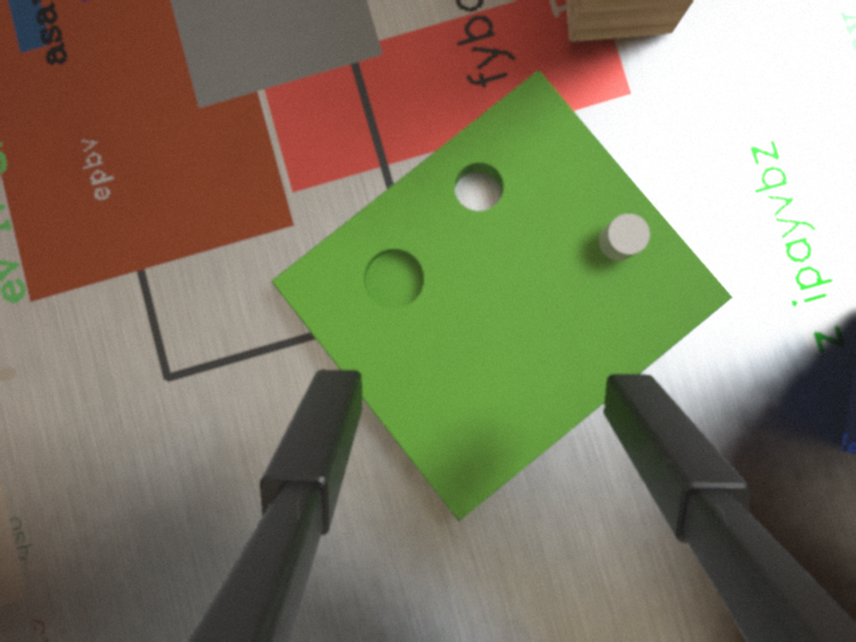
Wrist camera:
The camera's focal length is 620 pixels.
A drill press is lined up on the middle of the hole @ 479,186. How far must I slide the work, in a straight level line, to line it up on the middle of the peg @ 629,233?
43 millimeters.

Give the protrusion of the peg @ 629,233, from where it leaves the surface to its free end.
10 millimeters.

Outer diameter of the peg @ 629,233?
11 millimeters.

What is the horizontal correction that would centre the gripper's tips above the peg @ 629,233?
59 millimeters.

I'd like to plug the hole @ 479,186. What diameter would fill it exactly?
14 millimeters.

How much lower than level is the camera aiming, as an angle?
85°.

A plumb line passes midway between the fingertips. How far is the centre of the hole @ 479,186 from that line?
58 millimeters.

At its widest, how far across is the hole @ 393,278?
17 millimeters.

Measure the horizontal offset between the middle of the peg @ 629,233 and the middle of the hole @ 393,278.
65 millimeters.

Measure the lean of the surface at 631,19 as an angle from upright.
0°.

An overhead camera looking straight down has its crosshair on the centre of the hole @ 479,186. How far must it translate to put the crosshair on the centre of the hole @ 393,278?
36 millimeters.

